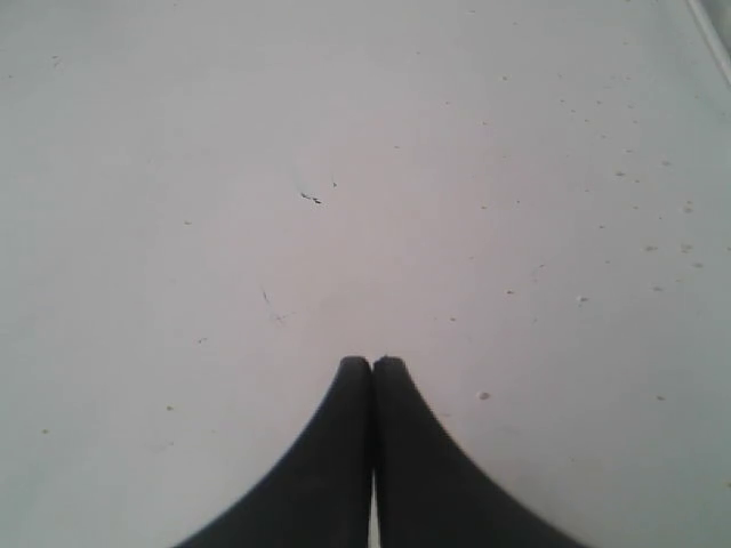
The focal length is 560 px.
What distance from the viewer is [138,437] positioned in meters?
0.23

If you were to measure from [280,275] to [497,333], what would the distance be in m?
0.11

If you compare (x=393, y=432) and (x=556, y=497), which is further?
(x=556, y=497)

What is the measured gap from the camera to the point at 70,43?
1.461ft

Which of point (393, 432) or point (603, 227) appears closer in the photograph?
point (393, 432)

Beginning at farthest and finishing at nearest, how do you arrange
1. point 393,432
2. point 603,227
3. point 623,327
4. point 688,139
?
point 688,139 → point 603,227 → point 623,327 → point 393,432

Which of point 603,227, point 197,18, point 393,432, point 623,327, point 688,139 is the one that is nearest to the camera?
point 393,432

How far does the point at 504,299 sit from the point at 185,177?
19.6cm

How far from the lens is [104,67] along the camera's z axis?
42.0cm

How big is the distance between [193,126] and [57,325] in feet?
0.51

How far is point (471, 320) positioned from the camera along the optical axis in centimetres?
26.1

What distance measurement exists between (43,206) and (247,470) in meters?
0.20

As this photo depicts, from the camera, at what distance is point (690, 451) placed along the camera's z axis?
0.720 ft

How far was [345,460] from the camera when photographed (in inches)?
3.08

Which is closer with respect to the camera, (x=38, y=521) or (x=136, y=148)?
(x=38, y=521)

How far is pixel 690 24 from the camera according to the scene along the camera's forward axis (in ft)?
1.38

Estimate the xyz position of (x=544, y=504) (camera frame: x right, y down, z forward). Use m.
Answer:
(0.067, 0.095, 0.210)

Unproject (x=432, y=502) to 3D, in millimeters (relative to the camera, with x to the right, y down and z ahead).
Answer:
(8, 30, 68)

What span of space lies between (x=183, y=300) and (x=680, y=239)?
0.25 m

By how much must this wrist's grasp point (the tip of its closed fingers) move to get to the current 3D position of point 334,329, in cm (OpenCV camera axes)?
(-1.5, 0.6, 14.2)

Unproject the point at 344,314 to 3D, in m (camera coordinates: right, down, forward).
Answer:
(-0.009, 0.031, 0.266)

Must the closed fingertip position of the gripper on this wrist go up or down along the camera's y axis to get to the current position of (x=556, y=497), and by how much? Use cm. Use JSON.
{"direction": "down", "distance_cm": 6.1}

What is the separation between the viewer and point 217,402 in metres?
0.24

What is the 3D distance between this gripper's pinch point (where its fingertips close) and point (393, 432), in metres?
0.03

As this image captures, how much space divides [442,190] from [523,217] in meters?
0.05

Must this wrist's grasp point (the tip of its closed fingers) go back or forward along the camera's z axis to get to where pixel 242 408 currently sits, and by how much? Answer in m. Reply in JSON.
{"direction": "forward", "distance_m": 0.120}

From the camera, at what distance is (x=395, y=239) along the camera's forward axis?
0.967 feet
